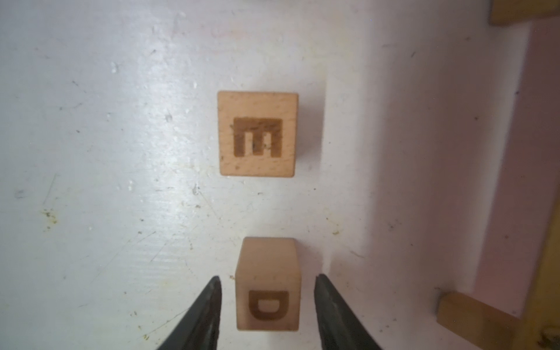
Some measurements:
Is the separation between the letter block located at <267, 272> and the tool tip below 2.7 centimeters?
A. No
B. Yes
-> B. Yes
